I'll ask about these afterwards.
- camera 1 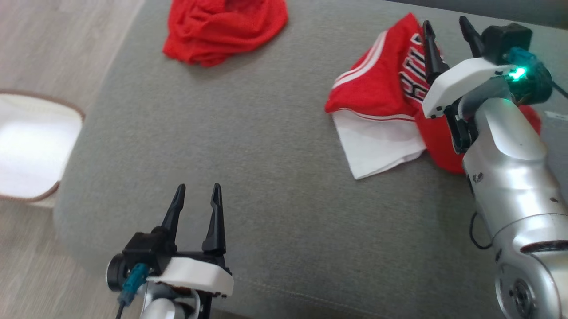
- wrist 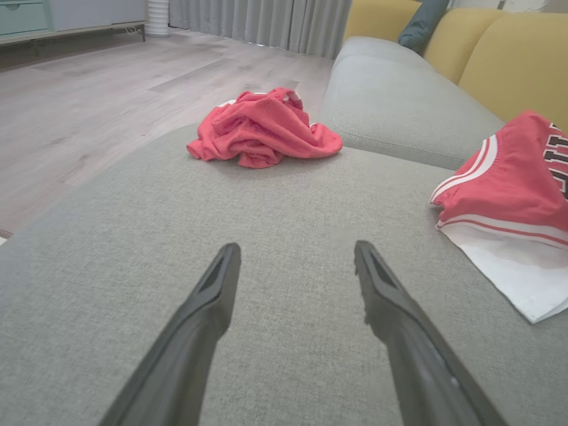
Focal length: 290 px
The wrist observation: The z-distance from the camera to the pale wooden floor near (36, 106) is 128.7 cm.
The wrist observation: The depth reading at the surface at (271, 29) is 340.3 cm.
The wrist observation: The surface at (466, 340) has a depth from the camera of 19.2 cm.
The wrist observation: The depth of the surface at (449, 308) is 21.1 cm.
